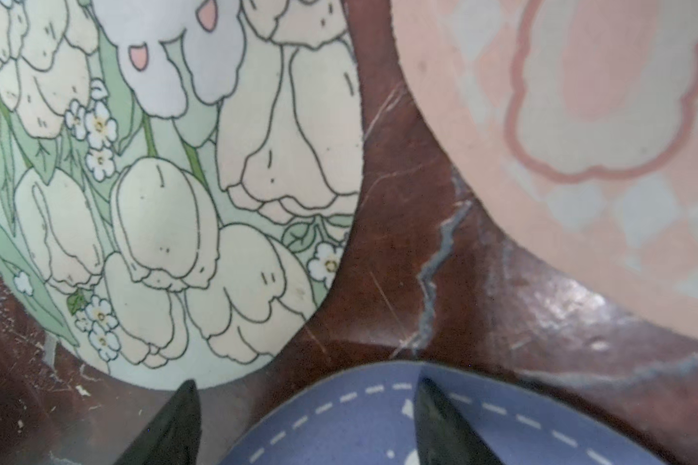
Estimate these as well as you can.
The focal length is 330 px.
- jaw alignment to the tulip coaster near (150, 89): Left 0.05m, then up 0.07m
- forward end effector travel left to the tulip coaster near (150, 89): 0.05m
